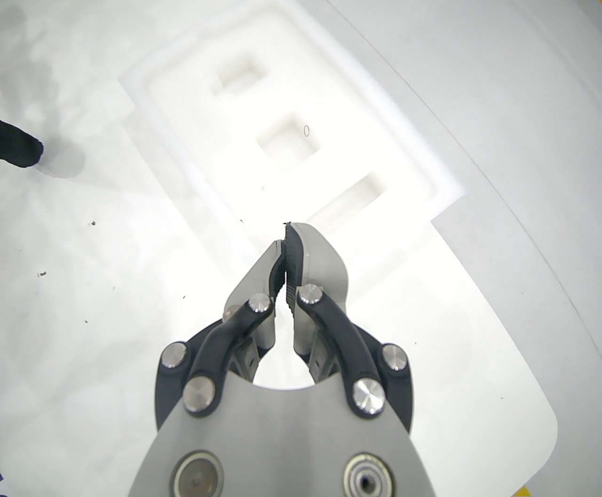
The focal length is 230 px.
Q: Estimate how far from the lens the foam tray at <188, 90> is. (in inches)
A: 8.8
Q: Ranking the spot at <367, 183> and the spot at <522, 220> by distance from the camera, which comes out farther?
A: spot at <522, 220>
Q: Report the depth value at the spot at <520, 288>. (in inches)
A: 9.7
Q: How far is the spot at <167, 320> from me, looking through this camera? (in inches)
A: 9.2
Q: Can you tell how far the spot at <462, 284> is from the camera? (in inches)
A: 9.3
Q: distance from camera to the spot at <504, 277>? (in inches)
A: 9.8
